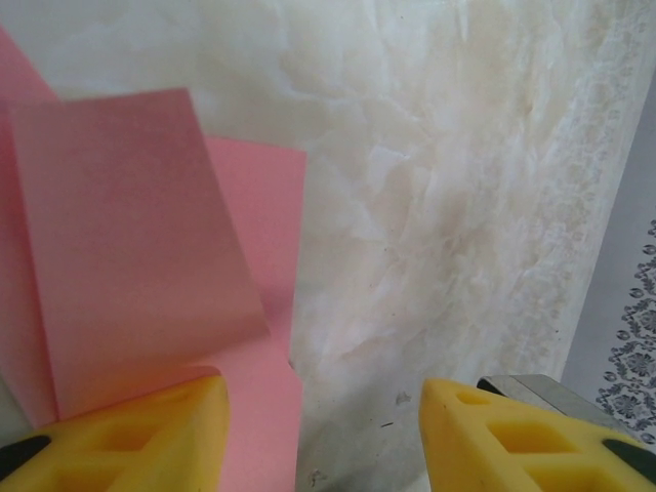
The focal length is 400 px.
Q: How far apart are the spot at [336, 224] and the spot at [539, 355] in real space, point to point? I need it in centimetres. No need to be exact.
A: The real-world distance between the spot at [336, 224] and the spot at [539, 355] is approximately 34 cm.
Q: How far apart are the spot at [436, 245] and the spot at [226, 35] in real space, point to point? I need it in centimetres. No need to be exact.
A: The real-world distance between the spot at [436, 245] and the spot at [226, 35] is approximately 11 cm.
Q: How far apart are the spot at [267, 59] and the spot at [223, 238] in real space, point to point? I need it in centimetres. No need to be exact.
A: The real-world distance between the spot at [267, 59] and the spot at [223, 238] is approximately 4 cm.
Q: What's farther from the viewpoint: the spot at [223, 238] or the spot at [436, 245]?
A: Measured from the camera, the farther of the spot at [223, 238] and the spot at [436, 245] is the spot at [436, 245].
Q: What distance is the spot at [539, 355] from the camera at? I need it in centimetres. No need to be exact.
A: The depth of the spot at [539, 355] is 37 cm.
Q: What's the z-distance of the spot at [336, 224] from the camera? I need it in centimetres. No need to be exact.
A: The image puts the spot at [336, 224] at a depth of 11 cm.
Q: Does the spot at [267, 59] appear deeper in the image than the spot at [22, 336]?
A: yes
